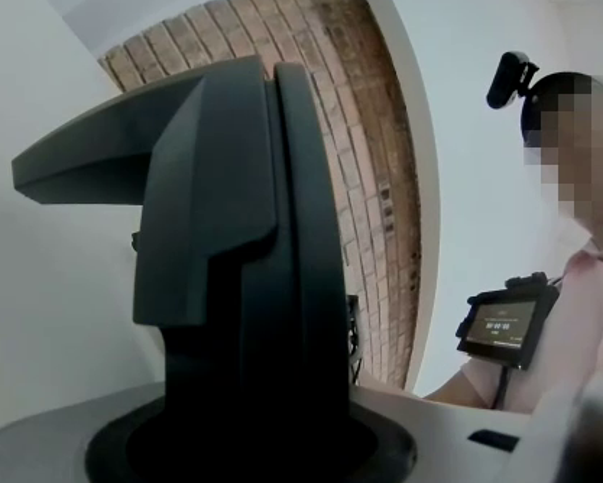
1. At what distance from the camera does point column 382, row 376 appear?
133.0 cm
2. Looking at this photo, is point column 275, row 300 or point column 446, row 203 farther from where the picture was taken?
Point column 446, row 203
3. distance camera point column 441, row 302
92.6 cm
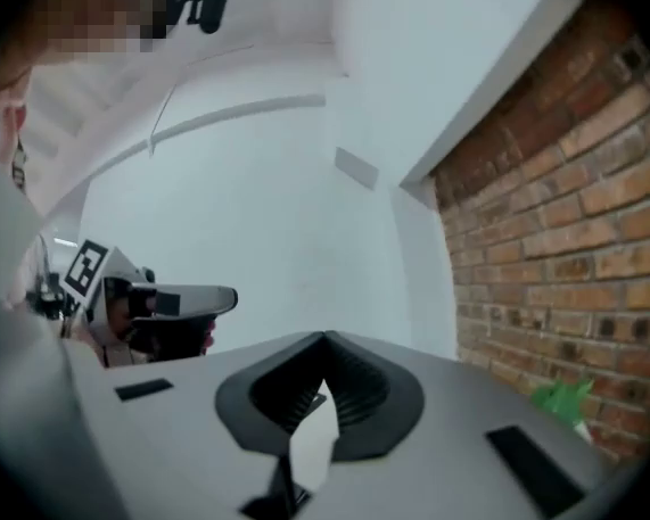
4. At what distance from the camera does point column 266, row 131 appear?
78.9 cm
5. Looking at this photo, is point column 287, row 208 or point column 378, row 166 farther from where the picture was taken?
Point column 287, row 208
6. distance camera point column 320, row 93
77.1 cm
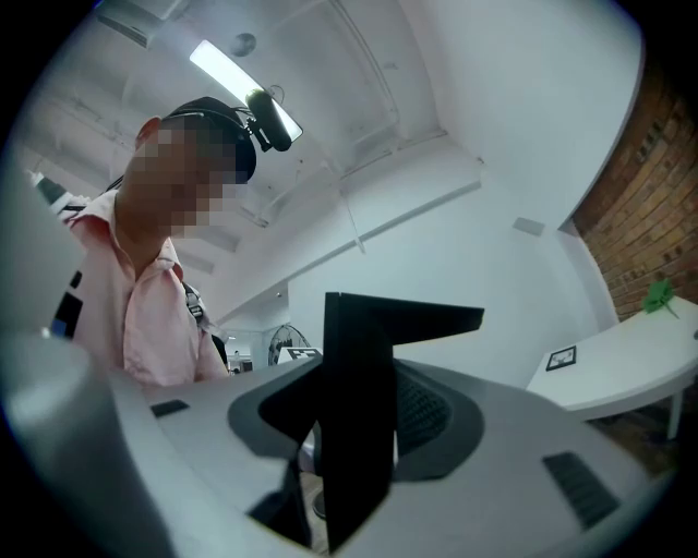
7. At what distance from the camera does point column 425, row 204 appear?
130.7 cm
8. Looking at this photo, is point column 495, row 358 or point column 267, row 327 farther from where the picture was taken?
Point column 267, row 327
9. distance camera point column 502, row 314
84.5 cm
